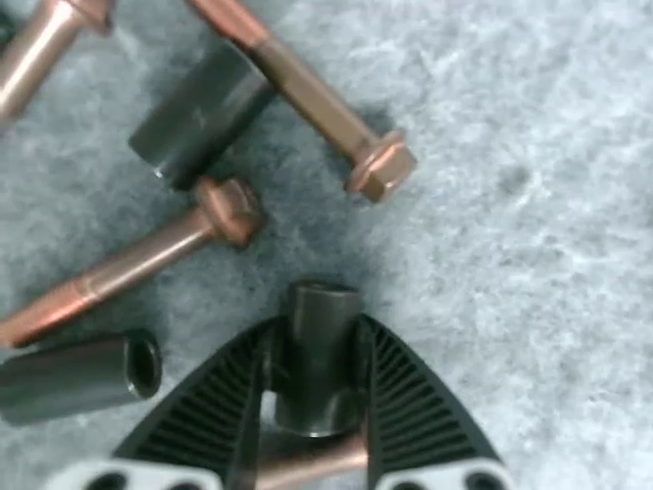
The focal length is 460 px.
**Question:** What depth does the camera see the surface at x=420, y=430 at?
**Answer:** ~88 mm

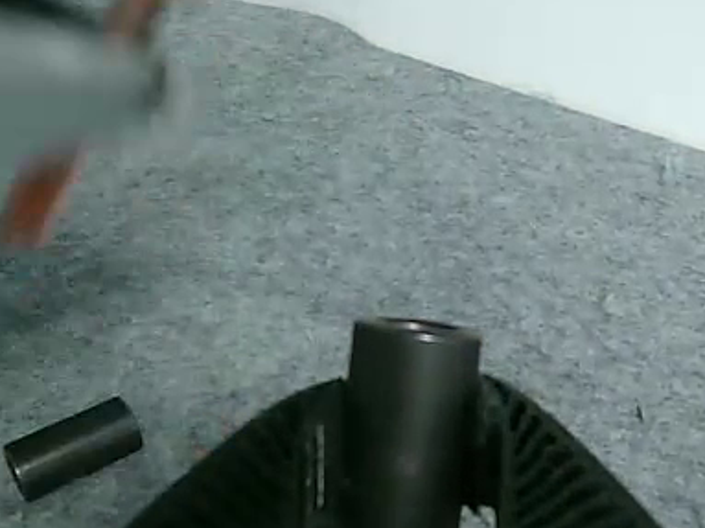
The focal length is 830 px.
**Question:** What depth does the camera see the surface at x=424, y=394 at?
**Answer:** ~123 mm

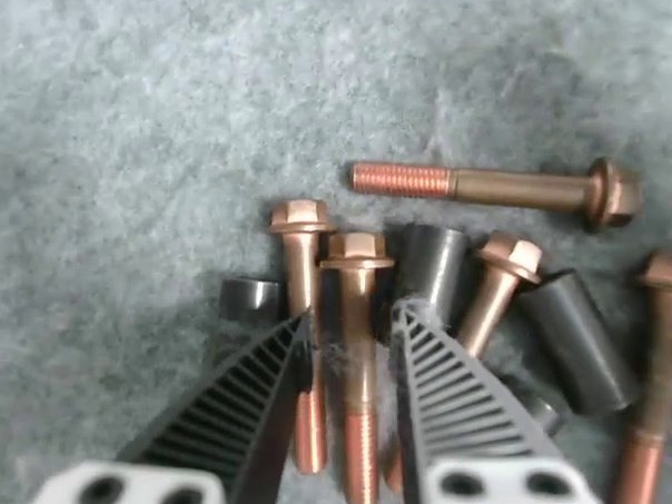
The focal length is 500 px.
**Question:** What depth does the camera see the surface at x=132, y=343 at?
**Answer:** ~146 mm

